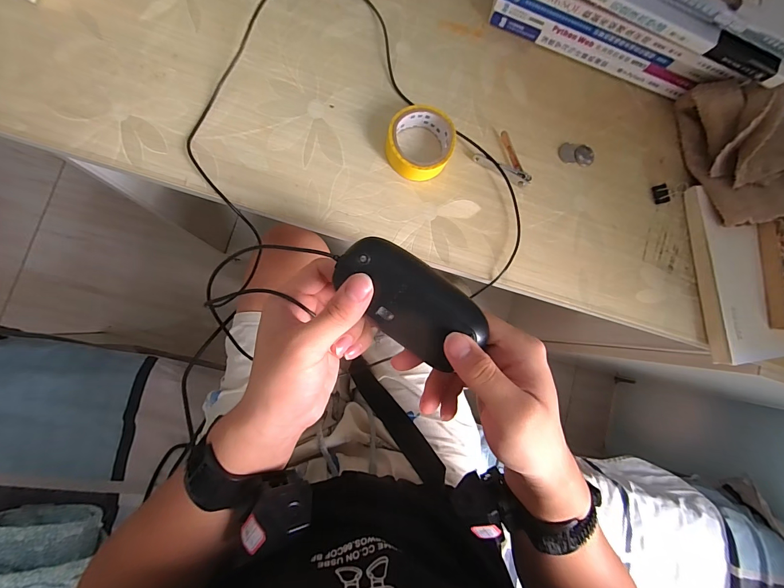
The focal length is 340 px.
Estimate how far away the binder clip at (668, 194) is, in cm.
36.6
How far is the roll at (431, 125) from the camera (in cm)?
31.4
